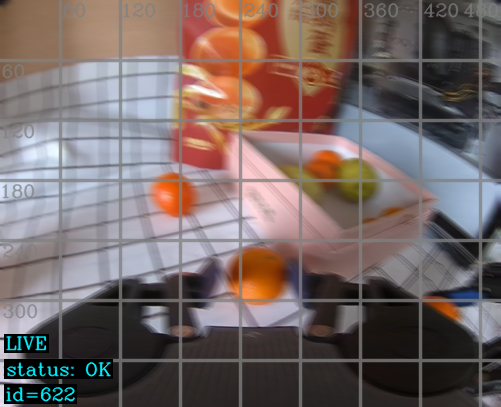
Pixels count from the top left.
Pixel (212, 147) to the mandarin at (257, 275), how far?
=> 9.3 in
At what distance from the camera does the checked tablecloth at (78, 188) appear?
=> 9.6 in
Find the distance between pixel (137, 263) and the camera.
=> 7.0 in
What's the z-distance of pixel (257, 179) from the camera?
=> 9.1 in
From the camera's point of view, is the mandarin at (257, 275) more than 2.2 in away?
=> yes
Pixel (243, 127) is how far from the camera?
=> 11.8 in
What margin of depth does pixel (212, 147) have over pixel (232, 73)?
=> 2.2 in
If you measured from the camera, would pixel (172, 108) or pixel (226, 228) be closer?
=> pixel (226, 228)
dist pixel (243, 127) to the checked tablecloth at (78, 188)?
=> 9.3 in
